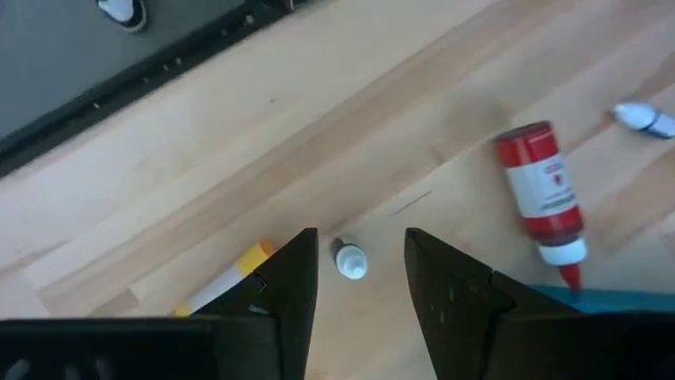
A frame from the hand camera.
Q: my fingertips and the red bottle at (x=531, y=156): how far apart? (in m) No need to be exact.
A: About 0.16 m
